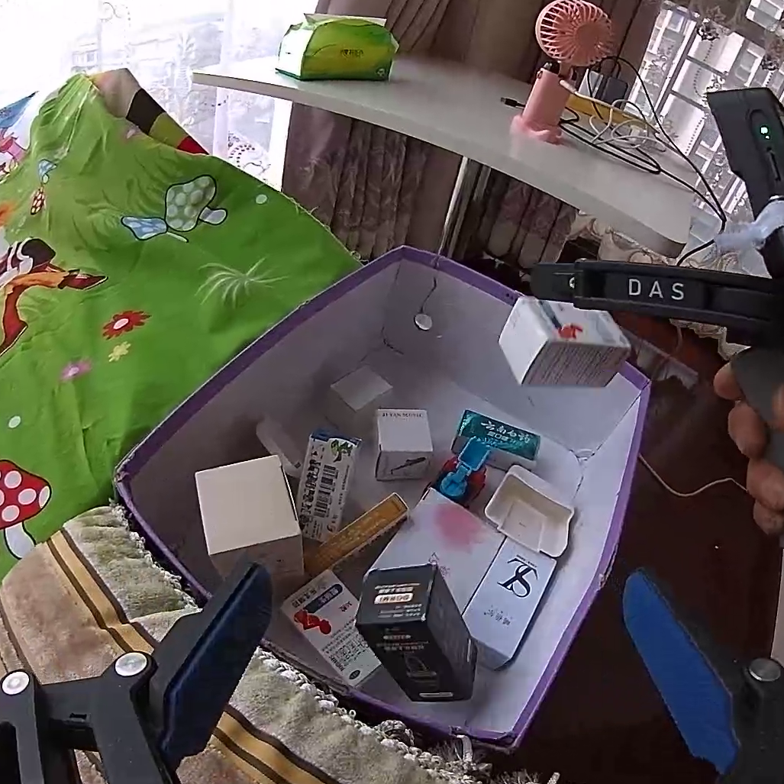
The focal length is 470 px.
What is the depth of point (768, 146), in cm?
11.5
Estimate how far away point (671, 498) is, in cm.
109.6
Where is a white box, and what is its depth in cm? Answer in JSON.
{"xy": [405, 443], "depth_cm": 35.1}
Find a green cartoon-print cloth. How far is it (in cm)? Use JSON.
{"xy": [117, 233], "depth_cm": 29.0}
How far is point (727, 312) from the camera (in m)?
0.136
